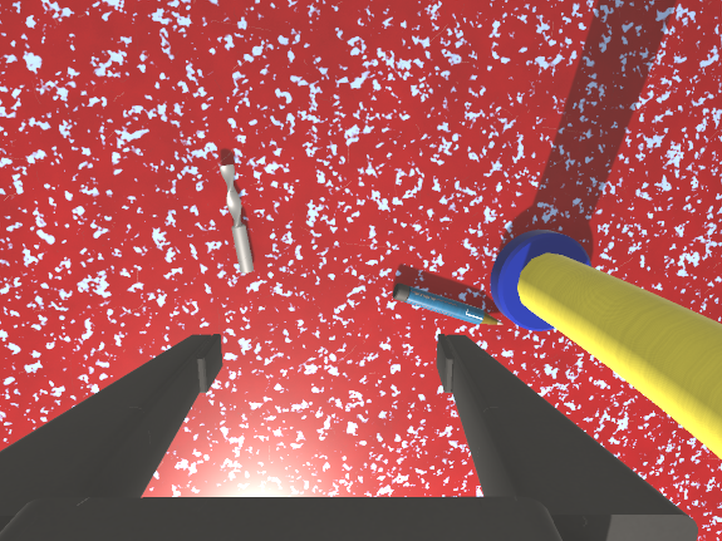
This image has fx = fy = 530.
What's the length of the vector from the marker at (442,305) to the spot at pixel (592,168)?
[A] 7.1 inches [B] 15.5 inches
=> A
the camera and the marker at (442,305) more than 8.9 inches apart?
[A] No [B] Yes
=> B
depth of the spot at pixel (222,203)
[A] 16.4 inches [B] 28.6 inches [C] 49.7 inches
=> A
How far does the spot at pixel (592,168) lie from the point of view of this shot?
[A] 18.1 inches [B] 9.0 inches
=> A
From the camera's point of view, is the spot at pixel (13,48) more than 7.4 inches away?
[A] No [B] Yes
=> B
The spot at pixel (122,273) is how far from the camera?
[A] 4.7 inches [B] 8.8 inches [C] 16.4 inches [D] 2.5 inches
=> C
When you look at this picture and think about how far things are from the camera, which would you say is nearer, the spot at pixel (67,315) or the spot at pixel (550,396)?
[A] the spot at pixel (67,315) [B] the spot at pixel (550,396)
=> A
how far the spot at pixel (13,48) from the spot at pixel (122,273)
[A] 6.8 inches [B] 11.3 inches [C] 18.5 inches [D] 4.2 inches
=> A
